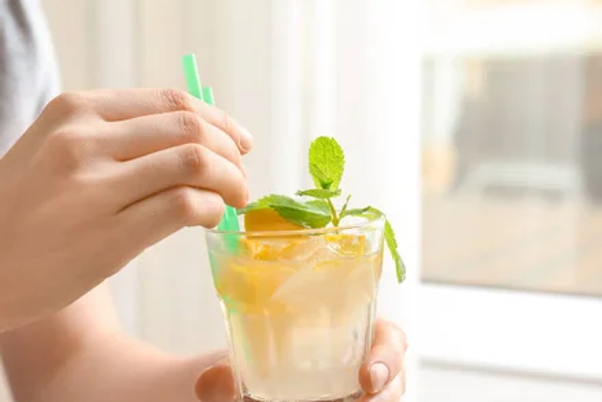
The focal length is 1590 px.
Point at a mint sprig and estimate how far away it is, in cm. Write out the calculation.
Location: (324, 196)
Opposite edges: (269, 195), (405, 265)
Size in pixels = √((405 − 269)² + (265 − 195)²) = 153 px
True size ≈ 7.1 cm
Depth = focal length × true size ÷ size in pixels = 1590 × 7.1 ÷ 153 = 73.8 cm
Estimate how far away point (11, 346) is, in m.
0.993
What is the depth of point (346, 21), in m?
1.187
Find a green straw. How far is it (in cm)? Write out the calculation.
Location: (207, 99)
Opposite edges: (189, 54), (235, 242)
Size in pixels = √((235 − 189)² + (242 − 54)²) = 194 px
True size ≈ 9.5 cm
Depth = focal length × true size ÷ size in pixels = 1590 × 9.5 ÷ 194 = 77.9 cm
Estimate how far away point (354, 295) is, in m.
0.740
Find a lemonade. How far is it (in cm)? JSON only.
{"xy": [302, 294], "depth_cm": 72.8}
